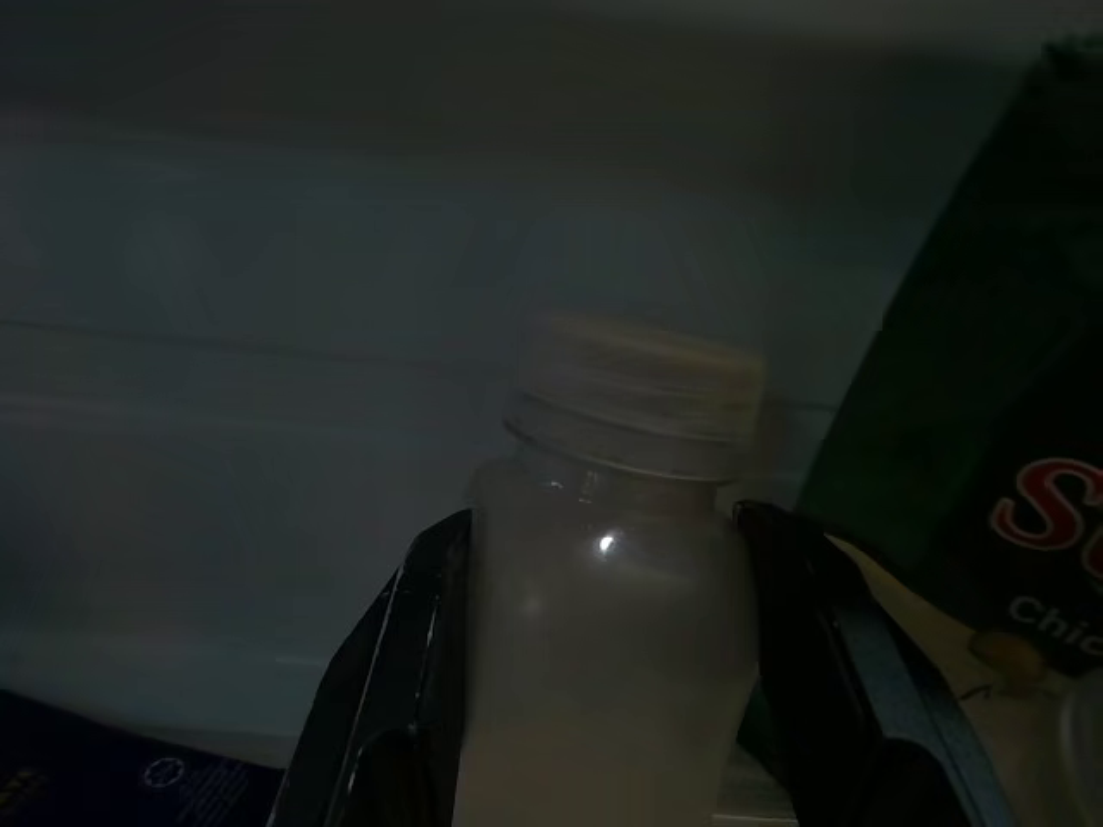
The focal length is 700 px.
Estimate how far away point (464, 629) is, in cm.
8.2
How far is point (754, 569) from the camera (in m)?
0.078
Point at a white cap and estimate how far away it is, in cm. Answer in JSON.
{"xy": [633, 397], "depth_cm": 7.9}
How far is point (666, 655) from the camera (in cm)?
7.8
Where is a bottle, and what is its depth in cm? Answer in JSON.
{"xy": [614, 636], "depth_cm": 7.9}
